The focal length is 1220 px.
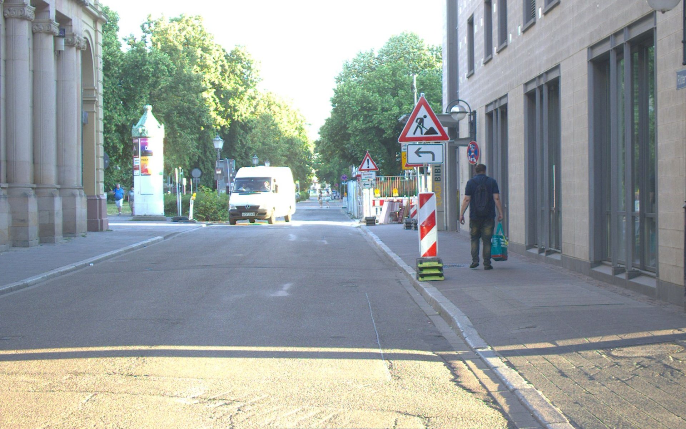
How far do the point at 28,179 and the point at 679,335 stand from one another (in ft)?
69.8

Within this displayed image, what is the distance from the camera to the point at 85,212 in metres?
35.5

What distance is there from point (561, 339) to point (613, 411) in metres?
3.79

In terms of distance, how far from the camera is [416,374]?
1038 cm

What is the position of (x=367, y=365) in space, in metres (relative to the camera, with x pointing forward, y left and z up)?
(10.81, -0.23, -1.36)

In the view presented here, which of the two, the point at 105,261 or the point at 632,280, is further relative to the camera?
the point at 105,261

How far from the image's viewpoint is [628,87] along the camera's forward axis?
1825 cm

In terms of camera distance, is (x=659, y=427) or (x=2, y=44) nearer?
(x=659, y=427)

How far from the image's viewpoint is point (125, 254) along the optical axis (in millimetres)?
28789

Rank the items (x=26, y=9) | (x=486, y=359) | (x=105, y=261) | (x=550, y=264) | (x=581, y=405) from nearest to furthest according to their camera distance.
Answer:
(x=581, y=405)
(x=486, y=359)
(x=550, y=264)
(x=105, y=261)
(x=26, y=9)

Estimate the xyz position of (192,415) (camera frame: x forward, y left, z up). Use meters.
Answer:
(8.35, 1.01, -1.39)

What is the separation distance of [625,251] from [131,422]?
10.3 meters

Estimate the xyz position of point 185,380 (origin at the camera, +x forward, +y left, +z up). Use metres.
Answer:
(9.92, 1.26, -1.37)

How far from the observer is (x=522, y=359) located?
11.2 meters

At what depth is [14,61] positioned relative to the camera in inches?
1172

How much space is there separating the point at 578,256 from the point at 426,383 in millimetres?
10545

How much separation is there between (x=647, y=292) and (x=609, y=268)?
2.88m

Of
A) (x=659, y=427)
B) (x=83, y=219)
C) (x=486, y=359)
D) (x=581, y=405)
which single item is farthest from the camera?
(x=83, y=219)

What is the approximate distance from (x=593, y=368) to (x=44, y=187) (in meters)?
24.2

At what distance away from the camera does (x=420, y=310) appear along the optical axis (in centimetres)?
1608

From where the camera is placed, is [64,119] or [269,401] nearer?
[269,401]

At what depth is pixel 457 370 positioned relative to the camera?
10830 millimetres

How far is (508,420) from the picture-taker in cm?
841
